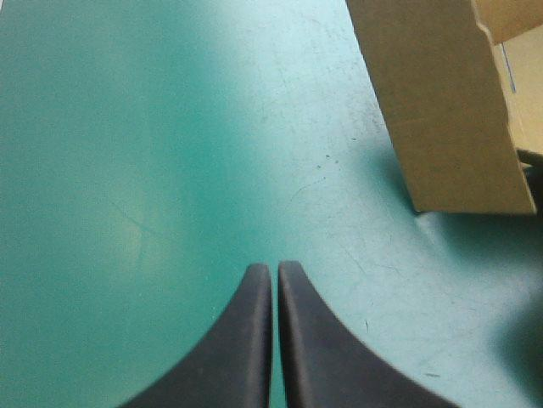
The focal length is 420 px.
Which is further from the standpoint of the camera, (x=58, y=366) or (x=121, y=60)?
(x=121, y=60)

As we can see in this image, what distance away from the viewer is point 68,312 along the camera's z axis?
0.361 metres

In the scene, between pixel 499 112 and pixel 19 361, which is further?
pixel 19 361

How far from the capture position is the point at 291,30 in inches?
18.89

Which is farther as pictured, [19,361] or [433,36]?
[19,361]

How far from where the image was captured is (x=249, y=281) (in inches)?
4.06

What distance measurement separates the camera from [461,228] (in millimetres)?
338

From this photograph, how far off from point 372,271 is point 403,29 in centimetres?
18.0

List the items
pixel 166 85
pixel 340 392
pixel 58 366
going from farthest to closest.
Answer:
pixel 166 85, pixel 58 366, pixel 340 392

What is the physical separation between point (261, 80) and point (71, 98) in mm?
223

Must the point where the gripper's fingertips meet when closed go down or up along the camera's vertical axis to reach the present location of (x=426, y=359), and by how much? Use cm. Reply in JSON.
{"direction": "down", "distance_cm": 9.2}

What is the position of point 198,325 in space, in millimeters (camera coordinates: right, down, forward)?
(-55, 113, 336)

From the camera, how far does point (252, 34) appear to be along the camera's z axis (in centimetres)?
48.7

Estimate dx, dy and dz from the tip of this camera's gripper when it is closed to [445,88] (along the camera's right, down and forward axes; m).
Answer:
(0.110, -0.091, 0.147)

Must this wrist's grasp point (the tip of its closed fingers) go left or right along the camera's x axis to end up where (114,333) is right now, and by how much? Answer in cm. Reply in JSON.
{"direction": "left", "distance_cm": 12.6}

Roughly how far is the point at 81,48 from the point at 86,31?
0.029 m

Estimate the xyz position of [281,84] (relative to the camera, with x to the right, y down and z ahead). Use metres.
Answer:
(0.014, -0.104, 0.442)

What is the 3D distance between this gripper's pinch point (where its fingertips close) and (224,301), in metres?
0.234

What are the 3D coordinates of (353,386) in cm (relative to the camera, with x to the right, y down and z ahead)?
(1.3, 3.0, 6.2)

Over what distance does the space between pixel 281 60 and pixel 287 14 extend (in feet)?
0.238

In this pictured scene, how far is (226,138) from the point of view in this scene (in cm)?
42.0

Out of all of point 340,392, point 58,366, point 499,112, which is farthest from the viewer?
point 58,366

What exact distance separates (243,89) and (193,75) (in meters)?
0.065

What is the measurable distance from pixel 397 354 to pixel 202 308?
0.152m

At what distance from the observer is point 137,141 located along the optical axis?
17.28 inches

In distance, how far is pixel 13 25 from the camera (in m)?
0.580

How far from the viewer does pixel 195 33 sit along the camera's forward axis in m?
0.505
